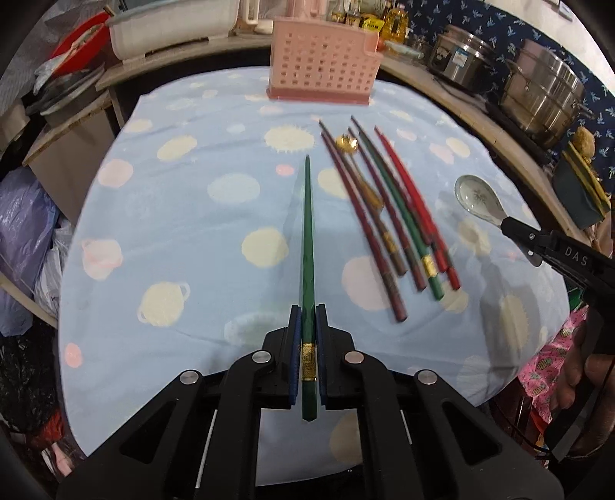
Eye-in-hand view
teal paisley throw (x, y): No teal paisley throw in view.
dist the basket located at [323, 65] to pixel [223, 236]: 12 in.
